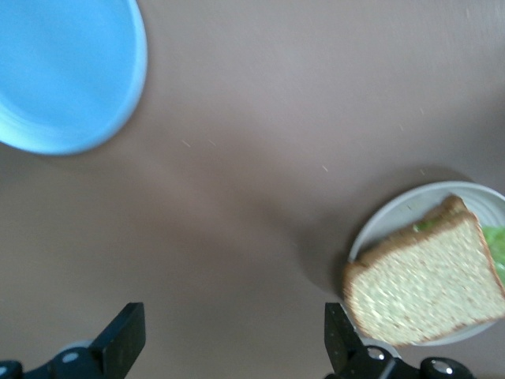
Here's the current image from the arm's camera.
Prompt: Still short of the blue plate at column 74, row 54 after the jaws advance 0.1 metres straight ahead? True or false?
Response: true

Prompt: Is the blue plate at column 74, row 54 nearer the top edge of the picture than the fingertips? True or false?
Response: true

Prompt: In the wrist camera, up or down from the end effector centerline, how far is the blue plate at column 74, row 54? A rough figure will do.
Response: up 0.18 metres

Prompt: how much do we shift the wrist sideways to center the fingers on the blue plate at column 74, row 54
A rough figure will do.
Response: left 0.16 metres

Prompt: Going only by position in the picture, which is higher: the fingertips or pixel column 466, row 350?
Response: the fingertips

